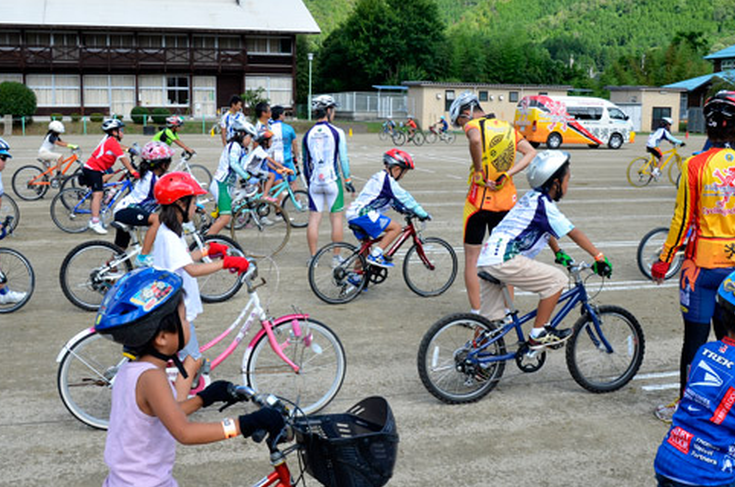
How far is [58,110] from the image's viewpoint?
50.1 metres

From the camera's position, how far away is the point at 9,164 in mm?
22570

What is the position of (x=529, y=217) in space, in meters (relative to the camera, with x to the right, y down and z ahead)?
(1.19, -0.19, 5.83)

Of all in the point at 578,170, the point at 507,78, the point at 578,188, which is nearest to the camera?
the point at 578,188

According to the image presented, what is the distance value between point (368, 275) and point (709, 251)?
165 inches

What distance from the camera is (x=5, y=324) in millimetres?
7661

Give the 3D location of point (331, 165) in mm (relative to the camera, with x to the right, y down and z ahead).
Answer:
(-430, -933, 9491)

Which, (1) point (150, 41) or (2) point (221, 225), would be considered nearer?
(2) point (221, 225)

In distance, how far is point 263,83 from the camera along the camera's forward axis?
52763mm

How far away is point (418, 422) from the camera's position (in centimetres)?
552

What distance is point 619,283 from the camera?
9.75 meters

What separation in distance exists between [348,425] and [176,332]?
732mm

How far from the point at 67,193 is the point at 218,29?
127 ft

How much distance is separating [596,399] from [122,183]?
889cm

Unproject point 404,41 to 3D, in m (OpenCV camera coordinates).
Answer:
(3.30, -17.83, 70.18)

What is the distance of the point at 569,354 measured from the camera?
19.8ft

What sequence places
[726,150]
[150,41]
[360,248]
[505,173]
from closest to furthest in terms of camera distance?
[726,150] → [505,173] → [360,248] → [150,41]

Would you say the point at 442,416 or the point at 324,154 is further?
the point at 324,154

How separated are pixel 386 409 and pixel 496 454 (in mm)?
2343

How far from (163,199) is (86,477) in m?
1.83

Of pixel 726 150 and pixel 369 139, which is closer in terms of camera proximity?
pixel 726 150

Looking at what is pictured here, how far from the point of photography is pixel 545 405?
232 inches

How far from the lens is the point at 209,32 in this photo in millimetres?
50672
